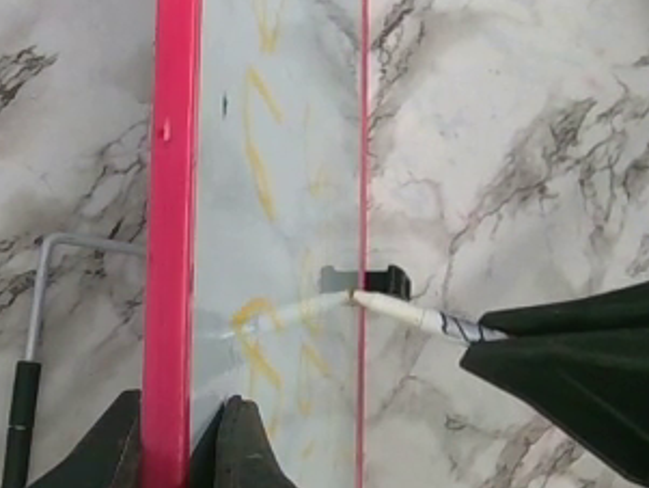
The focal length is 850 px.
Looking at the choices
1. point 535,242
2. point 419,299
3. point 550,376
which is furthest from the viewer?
point 535,242

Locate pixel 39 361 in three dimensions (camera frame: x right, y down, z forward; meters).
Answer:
(-0.117, 0.048, 0.334)

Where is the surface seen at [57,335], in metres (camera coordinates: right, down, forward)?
(-0.111, 0.038, 0.339)

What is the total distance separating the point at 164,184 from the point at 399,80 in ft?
1.082

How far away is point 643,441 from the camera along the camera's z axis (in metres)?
0.314

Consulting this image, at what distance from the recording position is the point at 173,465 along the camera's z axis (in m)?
0.115

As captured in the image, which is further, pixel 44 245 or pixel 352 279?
pixel 352 279

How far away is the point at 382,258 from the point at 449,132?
0.078 metres

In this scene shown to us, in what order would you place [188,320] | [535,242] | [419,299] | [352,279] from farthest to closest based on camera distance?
[535,242] > [419,299] > [352,279] > [188,320]

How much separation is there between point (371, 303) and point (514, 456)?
15.9cm

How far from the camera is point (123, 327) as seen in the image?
0.354 meters

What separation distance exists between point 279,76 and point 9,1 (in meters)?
0.191

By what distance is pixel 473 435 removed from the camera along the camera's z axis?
1.454 ft

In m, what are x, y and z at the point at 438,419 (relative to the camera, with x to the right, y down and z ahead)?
(0.057, 0.089, 0.433)

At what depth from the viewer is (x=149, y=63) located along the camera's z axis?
37.2 centimetres

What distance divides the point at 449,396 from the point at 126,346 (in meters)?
0.174

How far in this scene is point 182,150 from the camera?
125mm

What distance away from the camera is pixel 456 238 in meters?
0.450

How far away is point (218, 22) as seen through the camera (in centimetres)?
14.6

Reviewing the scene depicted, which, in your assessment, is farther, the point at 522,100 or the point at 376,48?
the point at 522,100

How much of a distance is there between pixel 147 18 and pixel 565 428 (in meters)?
0.243

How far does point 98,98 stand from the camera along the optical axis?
359 millimetres

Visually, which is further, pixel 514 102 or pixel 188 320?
pixel 514 102
